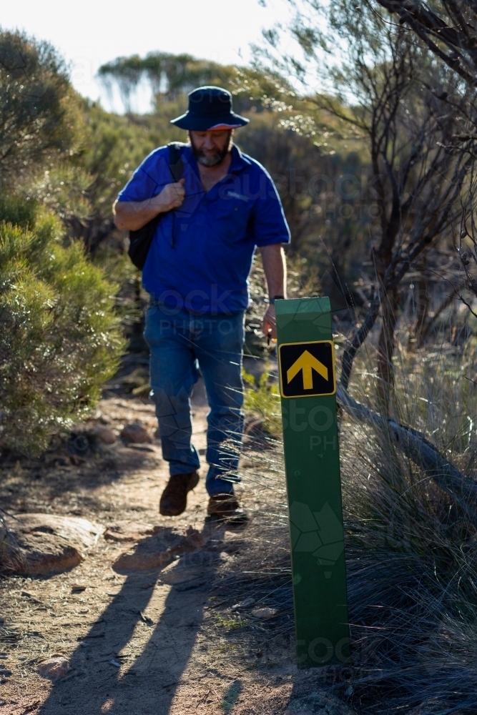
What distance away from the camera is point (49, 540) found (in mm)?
4133

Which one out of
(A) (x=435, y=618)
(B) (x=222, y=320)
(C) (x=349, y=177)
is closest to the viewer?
(A) (x=435, y=618)

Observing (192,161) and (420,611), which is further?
(192,161)

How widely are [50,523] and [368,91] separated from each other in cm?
301

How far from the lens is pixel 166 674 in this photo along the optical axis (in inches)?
116

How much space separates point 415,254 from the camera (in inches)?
180

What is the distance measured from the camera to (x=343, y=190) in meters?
12.4

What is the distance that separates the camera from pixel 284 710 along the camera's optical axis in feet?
8.57

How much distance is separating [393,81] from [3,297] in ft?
9.55

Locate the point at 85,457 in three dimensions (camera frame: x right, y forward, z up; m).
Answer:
(-1.08, 6.04, -0.71)

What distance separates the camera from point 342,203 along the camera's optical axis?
12484mm

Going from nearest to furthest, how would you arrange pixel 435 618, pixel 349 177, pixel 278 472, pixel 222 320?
pixel 435 618
pixel 278 472
pixel 222 320
pixel 349 177

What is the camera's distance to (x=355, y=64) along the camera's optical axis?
508 centimetres

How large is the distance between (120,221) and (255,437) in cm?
134

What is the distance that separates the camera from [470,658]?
246 centimetres

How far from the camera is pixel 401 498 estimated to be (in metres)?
3.25

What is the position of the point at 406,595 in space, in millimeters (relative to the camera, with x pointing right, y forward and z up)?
(580, 2945, -821)

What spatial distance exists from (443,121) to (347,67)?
1190mm

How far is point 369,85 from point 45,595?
3790 mm

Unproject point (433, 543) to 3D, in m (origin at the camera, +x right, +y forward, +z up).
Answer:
(0.71, 3.10, -0.68)

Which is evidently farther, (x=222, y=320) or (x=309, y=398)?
(x=222, y=320)

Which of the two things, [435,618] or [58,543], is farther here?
[58,543]

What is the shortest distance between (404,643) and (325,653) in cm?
26
